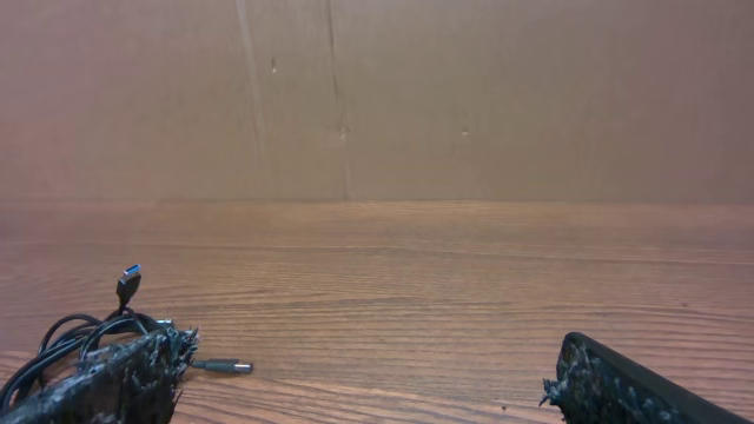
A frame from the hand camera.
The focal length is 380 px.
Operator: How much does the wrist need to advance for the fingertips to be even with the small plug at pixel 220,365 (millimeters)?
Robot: I'd say 173mm.
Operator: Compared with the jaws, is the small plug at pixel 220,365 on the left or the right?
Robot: That's left.
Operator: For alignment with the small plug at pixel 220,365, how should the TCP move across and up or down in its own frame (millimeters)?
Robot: You'd move 134mm left and 190mm down.
